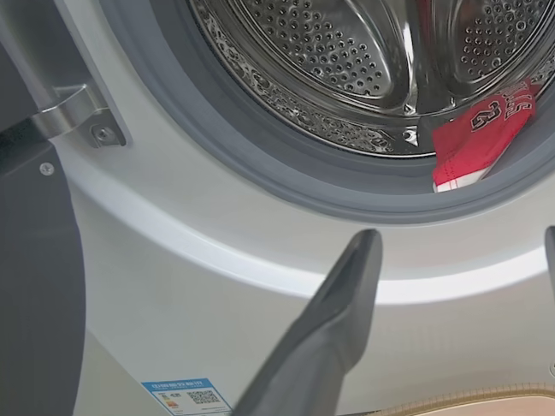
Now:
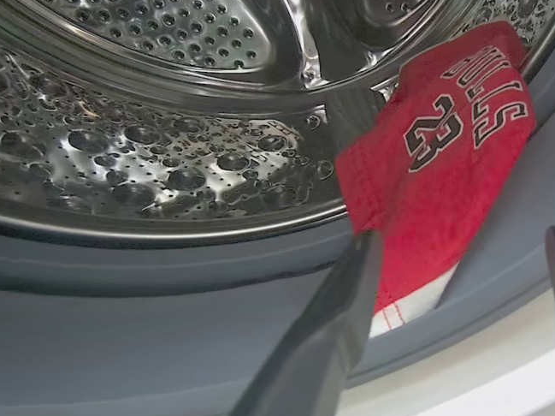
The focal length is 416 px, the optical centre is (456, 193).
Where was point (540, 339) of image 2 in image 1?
[510, 228]
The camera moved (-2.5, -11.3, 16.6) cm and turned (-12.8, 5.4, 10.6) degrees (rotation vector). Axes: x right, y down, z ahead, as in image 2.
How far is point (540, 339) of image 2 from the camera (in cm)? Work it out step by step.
Same point in image 1: (510, 228)
Lens distortion: small
Without the rotation = (510, 228) rotated by (12.8, -5.4, -10.6) degrees = (468, 128)
Parallax in y = 128 - 339 = -211 px
Pixels from centre = 128 - 193 = -65 px
Depth = (focal length × move down - pixels from centre × move ahead) / parallax = (416 × (-11.3) - (-65) × 16.6) / (-211) = (-4700.8 - (-1079)) / (-211) = -3621.8 / (-211) = 17.2 cm
